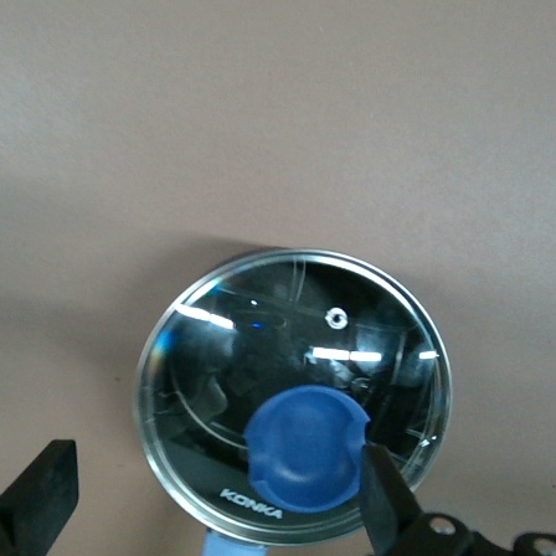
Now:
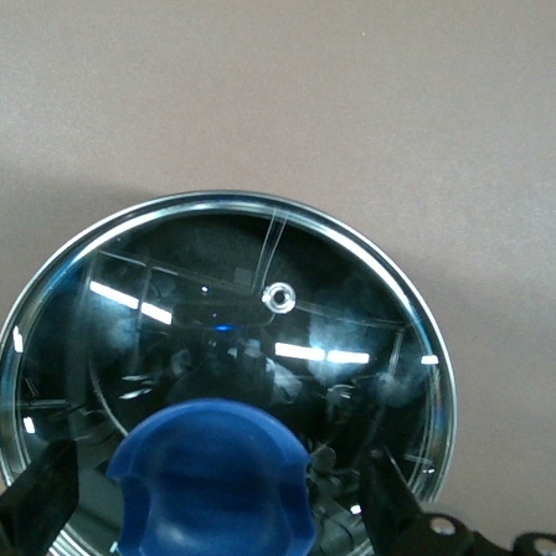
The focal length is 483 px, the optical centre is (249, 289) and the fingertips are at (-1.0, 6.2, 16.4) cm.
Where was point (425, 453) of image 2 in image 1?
[426, 427]
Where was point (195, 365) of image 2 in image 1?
[282, 365]
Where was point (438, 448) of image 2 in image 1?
[437, 420]
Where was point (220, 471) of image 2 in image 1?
[312, 432]
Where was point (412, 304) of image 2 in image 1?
[420, 319]
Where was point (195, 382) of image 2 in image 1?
[284, 376]
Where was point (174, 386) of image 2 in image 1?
[269, 380]
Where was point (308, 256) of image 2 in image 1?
[352, 288]
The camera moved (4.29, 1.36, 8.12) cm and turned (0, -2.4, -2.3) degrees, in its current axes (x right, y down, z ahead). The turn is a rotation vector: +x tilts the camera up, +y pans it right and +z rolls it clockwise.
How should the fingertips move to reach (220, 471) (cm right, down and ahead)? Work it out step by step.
In image 1: (312, 432)
Lens distortion: small
Without the rotation = (312, 432) rotated by (0, 2.4, 2.3) degrees = (327, 436)
Parallax in x = 327 - 220 = 107 px
Pixels from centre = 327 - 249 = 78 px
Depth = (focal length * move right - pixels from centre * move ahead) / parallax = (483 * 4.29 - 78 * 8.12) / 107 = (2072.07 - 633.36) / 107 = 1438.71 / 107 = 13.4 cm
Right of the camera = (x - centre x) * depth / focal length = (220 - 249) * 13.4 / 483 = -0.8 cm
Down from the camera = (y - centre y) * depth / focal length = (471 - 289) * 13.4 / 483 = 5.0 cm
Offset = (right, down, depth) - fingertips = (-0.8, 5.0, 13.4) - (-1.0, 6.2, 16.4) = (0.2, -1.2, -3.0) cm
If I closed now, would that point be between the fingertips? maybe
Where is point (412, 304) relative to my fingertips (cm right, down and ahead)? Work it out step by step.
In image 1: (420, 319)
Lens distortion: small
Without the rotation = (420, 319) rotated by (0, 2.4, 2.3) degrees = (442, 327)
Parallax in x = 442 - 412 = 30 px
Pixels from centre = 442 - 249 = 193 px
Depth = (focal length * move right - pixels from centre * move ahead) / parallax = (483 * 4.29 - 193 * 8.12) / 30 = (2072.07 - 1567.16) / 30 = 504.91 / 30 = 16.8 cm
Right of the camera = (x - centre x) * depth / focal length = (412 - 249) * 16.8 / 483 = 5.7 cm
Down from the camera = (y - centre y) * depth / focal length = (304 - 289) * 16.8 / 483 = 0.5 cm
Offset = (right, down, depth) - fingertips = (5.7, 0.5, 16.8) - (-1.0, 6.2, 16.4) = (6.7, -5.7, 0.4) cm
If I closed now, would that point be between the fingertips? no
